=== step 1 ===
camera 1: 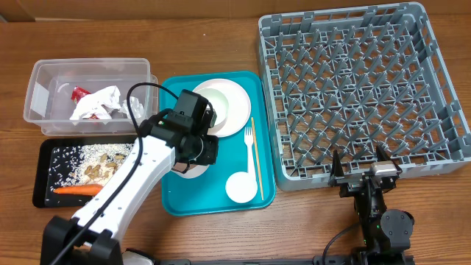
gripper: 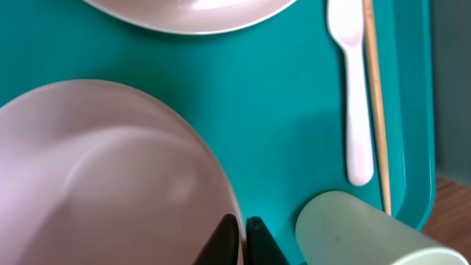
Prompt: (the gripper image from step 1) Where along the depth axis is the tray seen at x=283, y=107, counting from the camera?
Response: Maybe 184 millimetres.

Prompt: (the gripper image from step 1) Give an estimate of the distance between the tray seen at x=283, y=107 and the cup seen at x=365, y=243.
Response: Around 96 millimetres, point to point.

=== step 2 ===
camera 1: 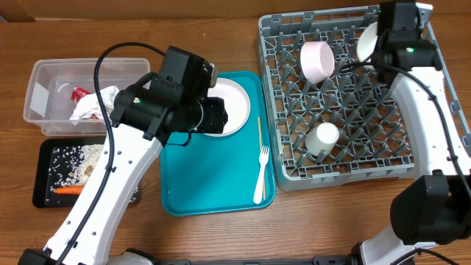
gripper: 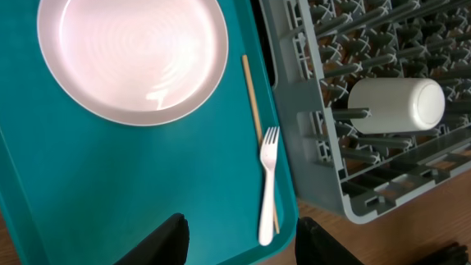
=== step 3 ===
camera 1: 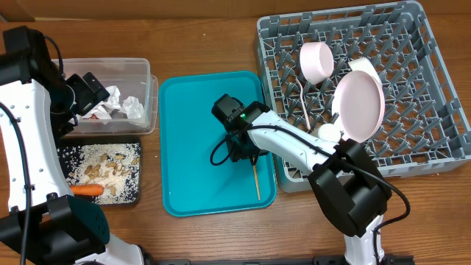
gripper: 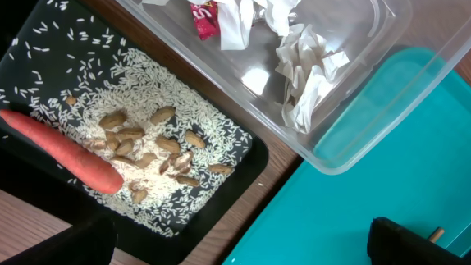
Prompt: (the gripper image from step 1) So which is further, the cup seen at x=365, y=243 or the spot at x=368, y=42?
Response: The spot at x=368, y=42, by depth.

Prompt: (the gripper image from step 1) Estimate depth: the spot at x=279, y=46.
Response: The camera is 173 millimetres from the spot at x=279, y=46.

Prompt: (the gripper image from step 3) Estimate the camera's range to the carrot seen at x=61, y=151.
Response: Depth: 267 millimetres.

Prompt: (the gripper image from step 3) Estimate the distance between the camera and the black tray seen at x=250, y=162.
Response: Approximately 305 millimetres.

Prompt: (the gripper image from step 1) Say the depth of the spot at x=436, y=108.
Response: 195 millimetres, roughly.

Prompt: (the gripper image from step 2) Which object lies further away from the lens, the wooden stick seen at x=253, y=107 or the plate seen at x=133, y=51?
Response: It's the wooden stick.

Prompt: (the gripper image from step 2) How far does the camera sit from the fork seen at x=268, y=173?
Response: I'd estimate 341 millimetres.

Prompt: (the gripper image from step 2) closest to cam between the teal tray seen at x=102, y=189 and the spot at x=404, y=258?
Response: The teal tray seen at x=102, y=189 is in front.

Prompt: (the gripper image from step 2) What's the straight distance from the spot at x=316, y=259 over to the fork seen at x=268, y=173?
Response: approx 272 millimetres

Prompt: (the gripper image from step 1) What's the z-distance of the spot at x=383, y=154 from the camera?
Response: 206 millimetres from the camera.

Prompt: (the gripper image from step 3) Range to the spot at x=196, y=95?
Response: I'd estimate 282 millimetres.

